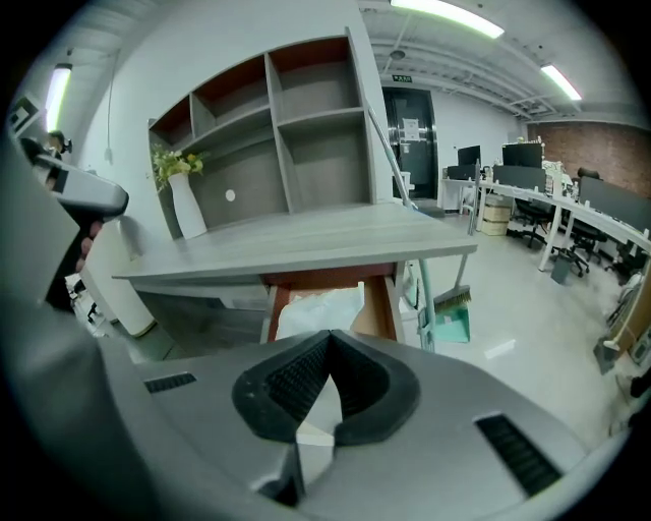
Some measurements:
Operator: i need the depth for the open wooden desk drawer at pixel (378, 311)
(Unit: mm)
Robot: 242
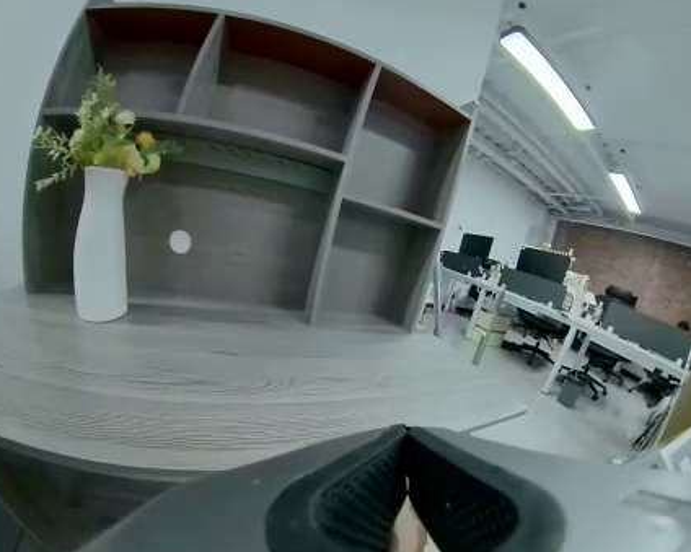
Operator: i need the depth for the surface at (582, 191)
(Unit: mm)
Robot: 3065
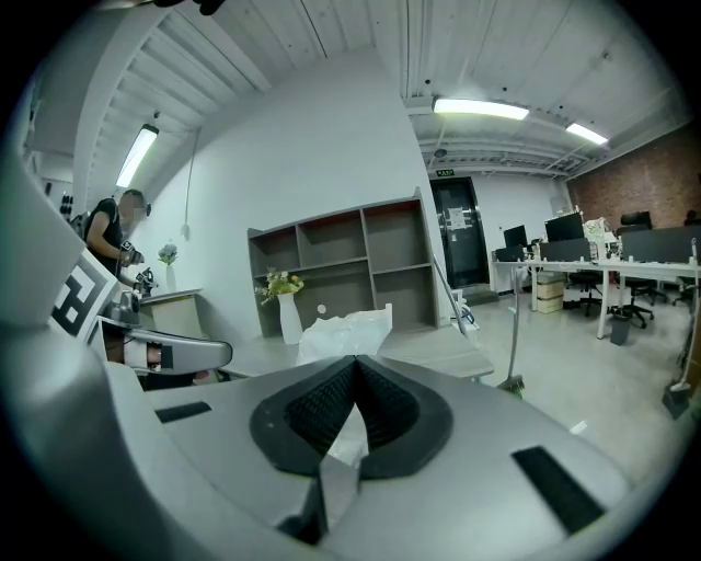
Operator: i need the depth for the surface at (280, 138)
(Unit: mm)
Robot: 884
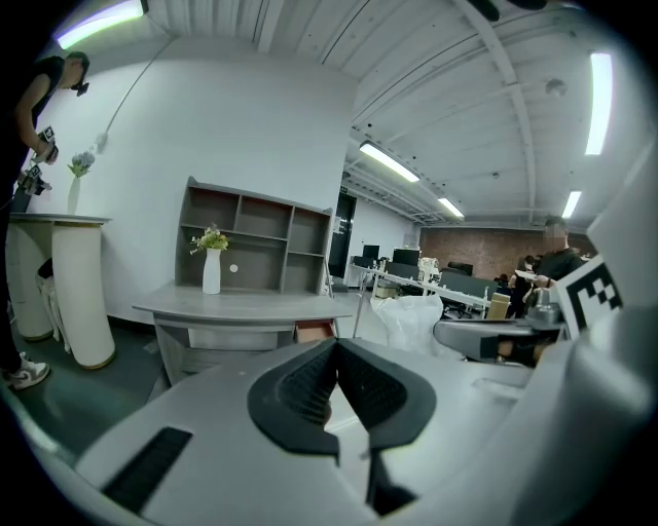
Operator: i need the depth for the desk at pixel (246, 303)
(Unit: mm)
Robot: 696
